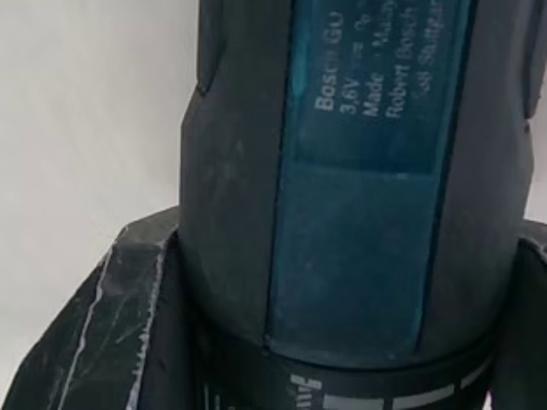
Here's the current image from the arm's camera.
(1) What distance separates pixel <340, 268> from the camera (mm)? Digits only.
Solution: 66
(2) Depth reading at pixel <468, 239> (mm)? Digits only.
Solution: 67
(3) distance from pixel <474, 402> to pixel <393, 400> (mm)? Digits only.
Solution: 13
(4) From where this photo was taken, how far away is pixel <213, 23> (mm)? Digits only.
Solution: 65
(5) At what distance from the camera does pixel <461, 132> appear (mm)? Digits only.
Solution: 62
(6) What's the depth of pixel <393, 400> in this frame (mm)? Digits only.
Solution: 73
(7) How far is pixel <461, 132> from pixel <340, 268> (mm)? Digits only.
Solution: 17
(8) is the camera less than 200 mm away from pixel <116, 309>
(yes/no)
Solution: yes
